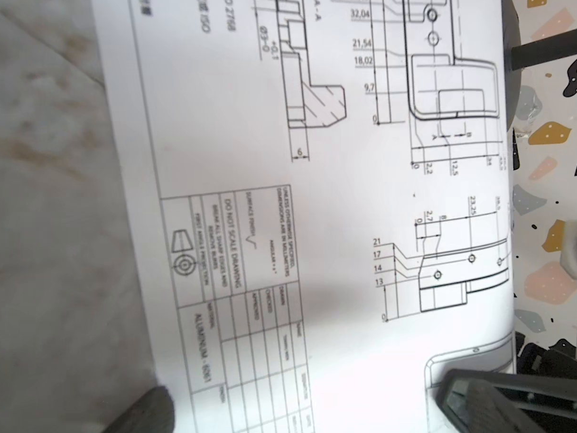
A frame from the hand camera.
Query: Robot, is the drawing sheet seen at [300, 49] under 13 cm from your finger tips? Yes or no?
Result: yes
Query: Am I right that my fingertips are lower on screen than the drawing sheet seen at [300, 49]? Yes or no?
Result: yes
